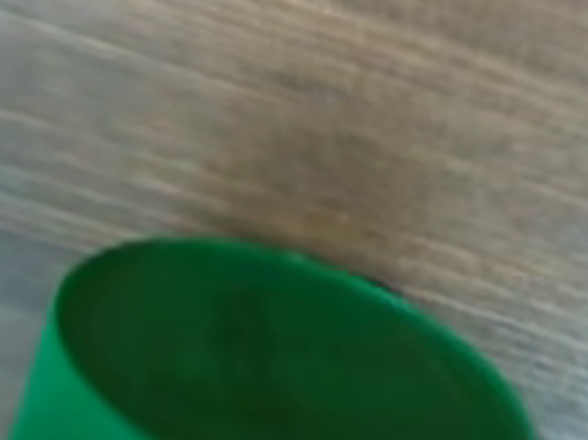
Q: How far off is the spot at (581, 129) from the spot at (564, 195) in centimetres?
A: 1.1 centimetres
Q: Please report the distance between the lens and the spot at (269, 277).
1: 13.6 centimetres 2: 59.0 centimetres 3: 28.4 centimetres 4: 6.6 centimetres
A: 1
Q: I'm wondering how far the spot at (553, 414) is from the spot at (474, 107).
1: 5.7 centimetres 2: 11.9 centimetres
A: 1
Q: distance camera the spot at (564, 195)
1: 5.4 centimetres 2: 3.4 centimetres 3: 14.0 centimetres 4: 8.7 centimetres
A: 3
Q: How far is the spot at (173, 211) from where the picture was taken?
1: 21.5 centimetres 2: 14.4 centimetres
A: 2
Q: How much distance separates the camera from the spot at (581, 129)?
1: 1.3 centimetres 2: 13.6 centimetres 3: 2.9 centimetres 4: 6.3 centimetres
A: 2
Q: depth from camera for the spot at (474, 107)
1: 13.6 centimetres 2: 6.7 centimetres 3: 56.0 centimetres 4: 27.6 centimetres
A: 1
